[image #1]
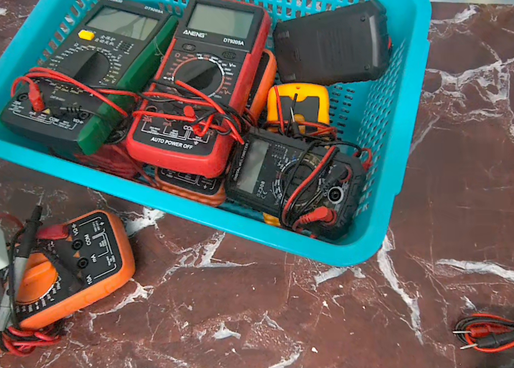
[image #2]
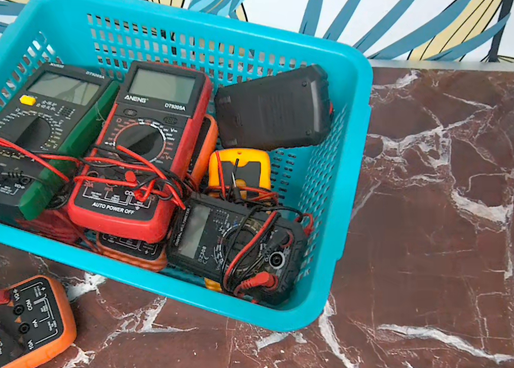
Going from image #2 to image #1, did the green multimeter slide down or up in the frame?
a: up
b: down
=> a
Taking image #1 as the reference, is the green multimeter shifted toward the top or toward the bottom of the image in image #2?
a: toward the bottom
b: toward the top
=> a
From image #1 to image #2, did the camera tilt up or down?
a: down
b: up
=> b
